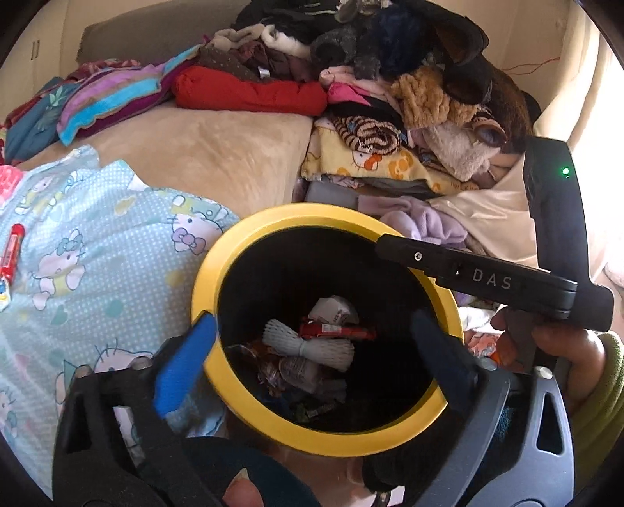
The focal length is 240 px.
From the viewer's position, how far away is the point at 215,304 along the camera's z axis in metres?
0.18

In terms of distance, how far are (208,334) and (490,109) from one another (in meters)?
0.95

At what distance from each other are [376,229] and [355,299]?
116mm

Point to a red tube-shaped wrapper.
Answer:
[12, 250]

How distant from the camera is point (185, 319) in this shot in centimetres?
19.5

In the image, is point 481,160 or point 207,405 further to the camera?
point 481,160

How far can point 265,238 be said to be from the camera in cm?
26.0

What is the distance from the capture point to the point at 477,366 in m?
0.06

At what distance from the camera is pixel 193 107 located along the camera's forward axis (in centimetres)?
58.2

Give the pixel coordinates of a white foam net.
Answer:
[308,343]

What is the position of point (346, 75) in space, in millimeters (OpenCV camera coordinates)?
(113, -559, 623)

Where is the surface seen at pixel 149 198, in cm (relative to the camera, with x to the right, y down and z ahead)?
(-20.6, -6.3, 25.0)

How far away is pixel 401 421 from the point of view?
142 millimetres

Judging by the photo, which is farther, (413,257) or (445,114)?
(445,114)

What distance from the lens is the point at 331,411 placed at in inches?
11.20

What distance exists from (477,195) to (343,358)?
656 millimetres

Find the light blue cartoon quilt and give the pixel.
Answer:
[98, 254]

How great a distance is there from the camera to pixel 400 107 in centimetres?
64.4

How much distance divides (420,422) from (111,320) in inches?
11.00

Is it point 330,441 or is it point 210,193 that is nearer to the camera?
point 330,441
